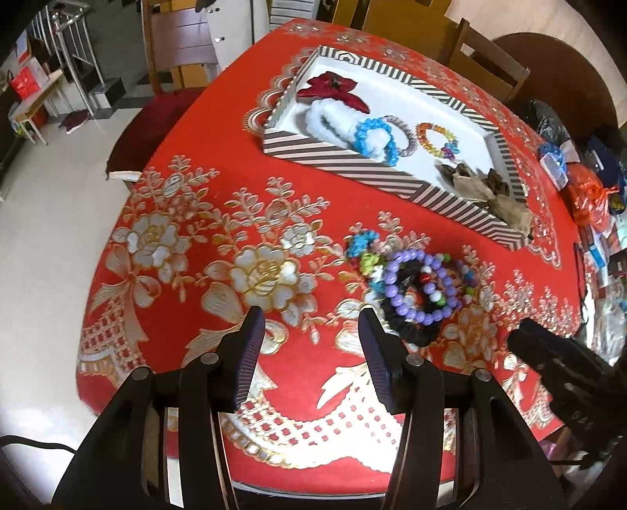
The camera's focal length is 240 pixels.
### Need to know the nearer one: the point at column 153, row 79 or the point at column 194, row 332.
point at column 194, row 332

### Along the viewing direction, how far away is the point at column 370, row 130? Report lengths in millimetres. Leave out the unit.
203

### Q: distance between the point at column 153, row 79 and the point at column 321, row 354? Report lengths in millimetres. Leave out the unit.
1024

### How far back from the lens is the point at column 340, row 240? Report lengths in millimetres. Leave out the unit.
194

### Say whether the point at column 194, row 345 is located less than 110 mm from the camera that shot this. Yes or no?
no

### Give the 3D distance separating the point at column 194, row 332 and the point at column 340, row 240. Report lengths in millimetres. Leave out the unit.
133

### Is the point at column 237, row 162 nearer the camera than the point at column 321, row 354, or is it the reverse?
point at column 321, row 354

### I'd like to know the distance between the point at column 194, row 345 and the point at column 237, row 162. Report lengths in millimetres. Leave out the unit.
159

